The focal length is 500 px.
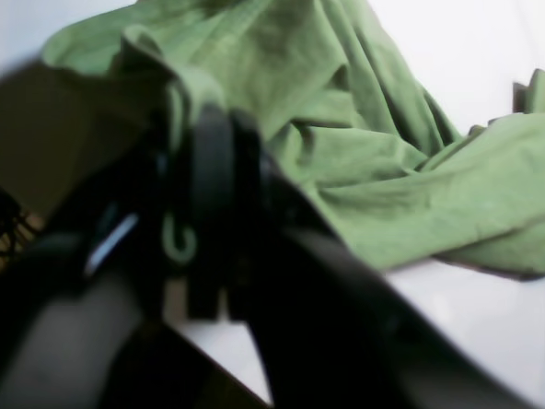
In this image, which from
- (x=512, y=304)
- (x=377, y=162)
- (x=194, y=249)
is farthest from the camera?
(x=512, y=304)

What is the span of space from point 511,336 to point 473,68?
230 millimetres

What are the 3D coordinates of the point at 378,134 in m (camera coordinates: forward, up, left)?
(0.349, 0.048, -0.069)

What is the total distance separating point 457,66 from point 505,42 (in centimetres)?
8.4

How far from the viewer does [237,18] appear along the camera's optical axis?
297mm

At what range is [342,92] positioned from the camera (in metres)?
0.347

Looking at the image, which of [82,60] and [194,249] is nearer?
[194,249]

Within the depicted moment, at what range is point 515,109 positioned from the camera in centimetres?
50.3

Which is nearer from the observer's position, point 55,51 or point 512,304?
point 55,51

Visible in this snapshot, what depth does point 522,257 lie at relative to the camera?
1.451 ft

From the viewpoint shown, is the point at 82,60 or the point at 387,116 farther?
the point at 387,116

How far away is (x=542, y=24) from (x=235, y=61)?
0.408m

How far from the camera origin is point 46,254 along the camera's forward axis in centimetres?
7.0

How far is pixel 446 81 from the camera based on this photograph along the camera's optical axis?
1.487 feet

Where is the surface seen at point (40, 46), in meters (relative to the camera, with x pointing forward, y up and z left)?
(0.255, 0.087, 0.128)

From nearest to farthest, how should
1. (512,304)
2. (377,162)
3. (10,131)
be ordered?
(10,131), (377,162), (512,304)

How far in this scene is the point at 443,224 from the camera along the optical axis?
1.188 ft

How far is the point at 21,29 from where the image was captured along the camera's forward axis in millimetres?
250

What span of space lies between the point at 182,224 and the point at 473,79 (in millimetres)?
440

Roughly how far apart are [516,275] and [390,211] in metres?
0.183

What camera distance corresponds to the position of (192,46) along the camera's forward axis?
28.1 cm

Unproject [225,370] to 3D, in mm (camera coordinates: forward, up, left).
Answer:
(302, -98, 29)

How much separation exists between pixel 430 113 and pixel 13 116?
0.299m
